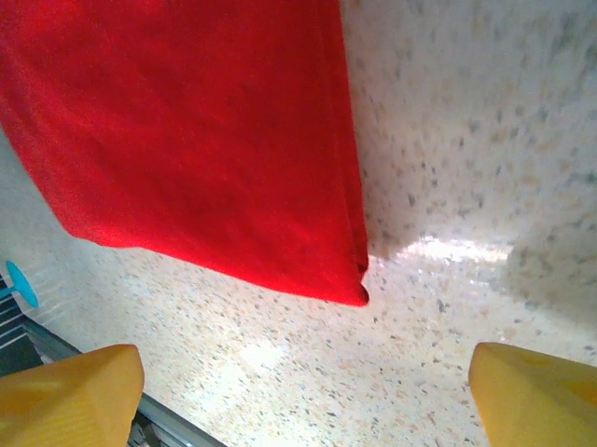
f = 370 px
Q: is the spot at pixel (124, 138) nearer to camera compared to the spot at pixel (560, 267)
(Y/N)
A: N
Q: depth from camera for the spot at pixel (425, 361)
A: around 13.3 cm
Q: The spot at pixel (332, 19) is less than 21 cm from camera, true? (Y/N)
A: Y
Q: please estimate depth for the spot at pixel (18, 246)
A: around 43.0 cm
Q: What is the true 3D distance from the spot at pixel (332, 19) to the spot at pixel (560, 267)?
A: around 8.7 cm
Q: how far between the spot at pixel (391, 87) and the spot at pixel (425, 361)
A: around 9.6 cm
